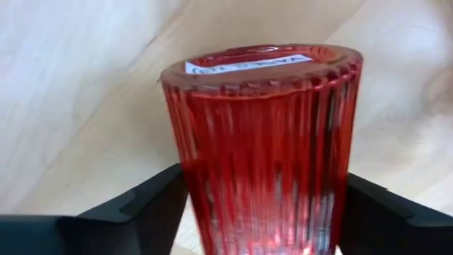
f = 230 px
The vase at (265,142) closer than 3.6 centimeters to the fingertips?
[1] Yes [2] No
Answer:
[2]
